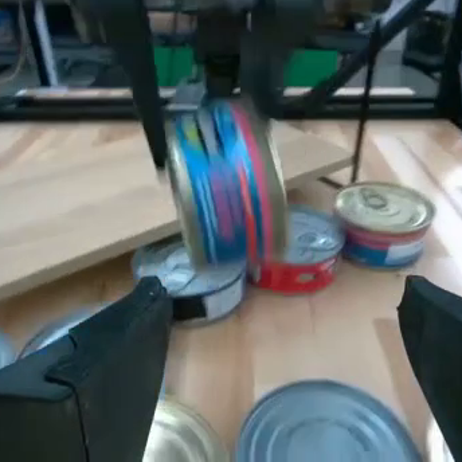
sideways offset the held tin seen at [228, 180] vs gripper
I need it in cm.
Around 1.7 cm to the left.

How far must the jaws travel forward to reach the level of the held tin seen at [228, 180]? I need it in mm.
Around 80 mm forward.

